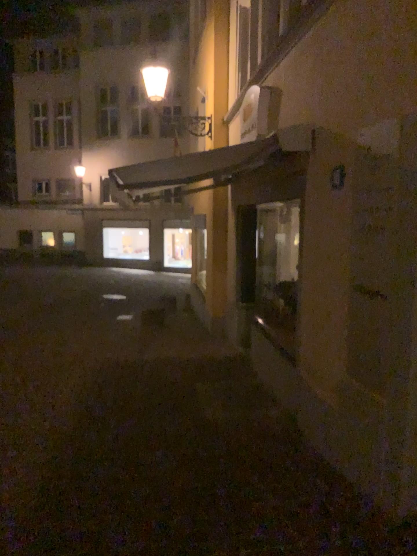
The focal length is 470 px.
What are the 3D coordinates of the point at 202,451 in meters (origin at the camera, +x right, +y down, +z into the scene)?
(-0.04, 1.37, 3.55)

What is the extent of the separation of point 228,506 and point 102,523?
29.2 inches

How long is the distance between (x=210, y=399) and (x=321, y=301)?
1662 millimetres

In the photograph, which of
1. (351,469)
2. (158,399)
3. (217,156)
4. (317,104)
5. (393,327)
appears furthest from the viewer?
(158,399)

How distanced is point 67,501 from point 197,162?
2965mm

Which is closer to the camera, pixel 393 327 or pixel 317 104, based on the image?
pixel 393 327

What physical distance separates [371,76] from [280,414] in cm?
292

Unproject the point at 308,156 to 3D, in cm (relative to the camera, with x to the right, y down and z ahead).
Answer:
(80, -92, 370)

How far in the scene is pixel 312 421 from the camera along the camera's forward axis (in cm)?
373

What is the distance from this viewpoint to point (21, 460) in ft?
11.2

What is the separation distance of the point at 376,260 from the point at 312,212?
3.21 feet

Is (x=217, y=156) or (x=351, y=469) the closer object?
(x=351, y=469)

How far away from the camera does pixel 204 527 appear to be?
8.68 ft

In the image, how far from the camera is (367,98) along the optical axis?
2846 millimetres

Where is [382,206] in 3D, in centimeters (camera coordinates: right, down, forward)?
(103, -39, 274)

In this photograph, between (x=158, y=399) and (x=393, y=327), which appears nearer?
(x=393, y=327)

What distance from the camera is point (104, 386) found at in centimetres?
493

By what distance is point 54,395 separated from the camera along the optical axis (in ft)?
15.1

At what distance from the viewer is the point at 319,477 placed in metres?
3.09

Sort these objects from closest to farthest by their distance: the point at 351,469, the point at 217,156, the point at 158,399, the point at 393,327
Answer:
the point at 393,327 < the point at 351,469 < the point at 217,156 < the point at 158,399

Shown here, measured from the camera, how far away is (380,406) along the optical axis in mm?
2766

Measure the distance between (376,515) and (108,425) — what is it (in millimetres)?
2322

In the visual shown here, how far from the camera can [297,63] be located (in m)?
4.07
